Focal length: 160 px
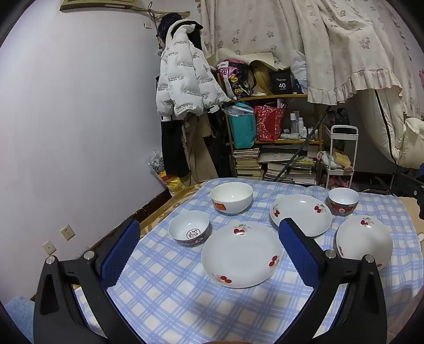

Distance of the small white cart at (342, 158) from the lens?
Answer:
Around 29.8 inches.
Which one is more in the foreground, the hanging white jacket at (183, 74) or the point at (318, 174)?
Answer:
The hanging white jacket at (183, 74).
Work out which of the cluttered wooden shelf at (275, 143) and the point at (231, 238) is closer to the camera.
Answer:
The point at (231, 238).
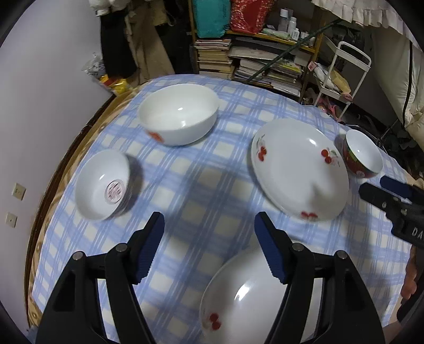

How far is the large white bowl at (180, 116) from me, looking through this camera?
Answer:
Around 11.8 inches.
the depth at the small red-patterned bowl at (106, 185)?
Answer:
Around 9.4 inches.
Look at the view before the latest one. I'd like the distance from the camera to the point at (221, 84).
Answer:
Around 41.6 inches.
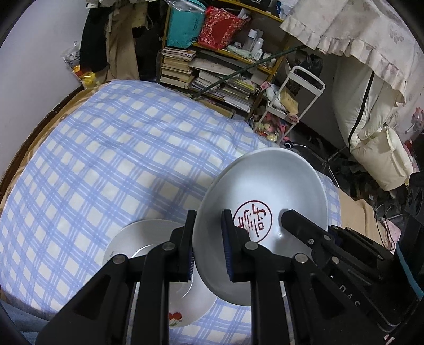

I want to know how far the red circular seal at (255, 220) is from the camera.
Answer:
Around 5.4 inches.
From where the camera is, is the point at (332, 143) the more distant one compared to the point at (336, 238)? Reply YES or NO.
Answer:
YES.
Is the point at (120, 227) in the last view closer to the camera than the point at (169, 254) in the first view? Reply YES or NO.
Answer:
YES.
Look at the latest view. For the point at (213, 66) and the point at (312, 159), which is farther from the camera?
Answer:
The point at (312, 159).
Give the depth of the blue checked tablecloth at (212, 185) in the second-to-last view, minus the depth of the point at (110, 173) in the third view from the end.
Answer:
-31.0 inches.
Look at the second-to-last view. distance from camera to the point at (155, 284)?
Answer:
Around 7.1 inches.
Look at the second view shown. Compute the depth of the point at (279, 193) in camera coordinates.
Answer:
Around 8.9 inches.
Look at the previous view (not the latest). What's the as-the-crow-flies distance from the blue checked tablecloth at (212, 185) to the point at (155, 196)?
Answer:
Around 3.4 inches.
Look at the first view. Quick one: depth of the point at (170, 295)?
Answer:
Around 10.7 inches.
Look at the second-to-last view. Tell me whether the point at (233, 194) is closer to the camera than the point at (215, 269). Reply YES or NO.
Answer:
NO.
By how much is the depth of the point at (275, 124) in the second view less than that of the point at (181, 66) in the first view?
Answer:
22.6 inches.
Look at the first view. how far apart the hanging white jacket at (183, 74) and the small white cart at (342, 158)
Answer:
Around 43.0 inches.
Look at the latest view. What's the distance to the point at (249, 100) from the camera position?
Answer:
Around 39.0 inches.
